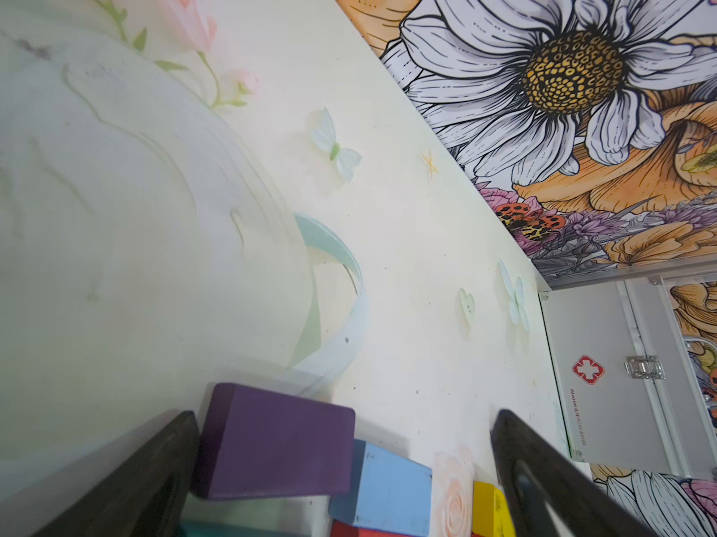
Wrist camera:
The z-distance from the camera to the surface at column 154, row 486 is 2.9 inches.
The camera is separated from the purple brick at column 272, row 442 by 4.0 inches.
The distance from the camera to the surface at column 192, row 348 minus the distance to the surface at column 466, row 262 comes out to -8.7 inches.
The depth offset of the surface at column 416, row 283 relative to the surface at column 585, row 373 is -10.5 inches.
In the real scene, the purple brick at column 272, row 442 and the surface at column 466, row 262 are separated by 10.6 inches, point to point.
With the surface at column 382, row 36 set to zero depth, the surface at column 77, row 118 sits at -7.6 inches.
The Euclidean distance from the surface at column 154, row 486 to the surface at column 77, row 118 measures 4.0 inches.
